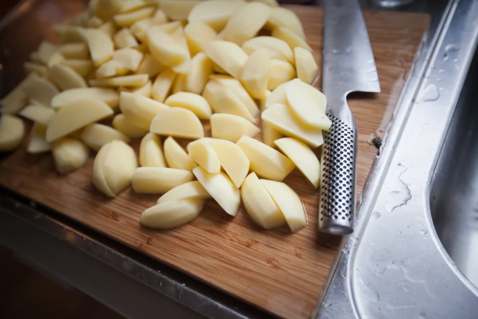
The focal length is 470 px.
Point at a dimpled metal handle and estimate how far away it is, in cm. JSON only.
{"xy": [338, 179], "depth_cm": 36.5}
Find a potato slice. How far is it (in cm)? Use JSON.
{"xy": [86, 95], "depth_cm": 47.3}
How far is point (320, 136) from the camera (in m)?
0.390
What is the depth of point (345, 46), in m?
0.445
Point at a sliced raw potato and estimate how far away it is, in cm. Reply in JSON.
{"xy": [76, 117], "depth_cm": 44.8}
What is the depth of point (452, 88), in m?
0.420
